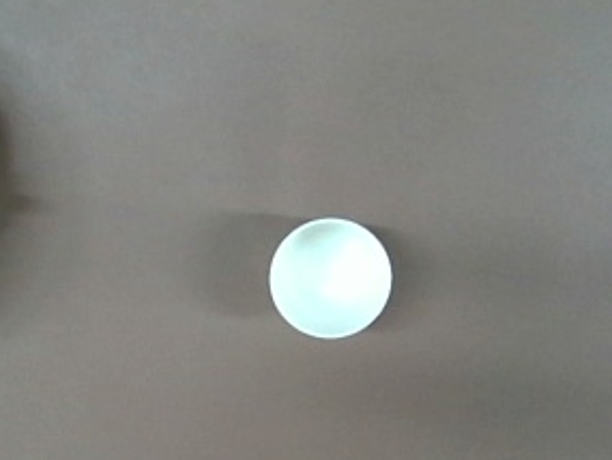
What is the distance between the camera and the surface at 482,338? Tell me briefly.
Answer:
From the viewpoint of this photo, the surface at 482,338 is 62.4 cm away.
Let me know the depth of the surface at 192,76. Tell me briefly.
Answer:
From the viewpoint of this photo, the surface at 192,76 is 59.6 cm away.
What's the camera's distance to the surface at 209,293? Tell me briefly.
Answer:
The surface at 209,293 has a depth from the camera of 61.4 cm.
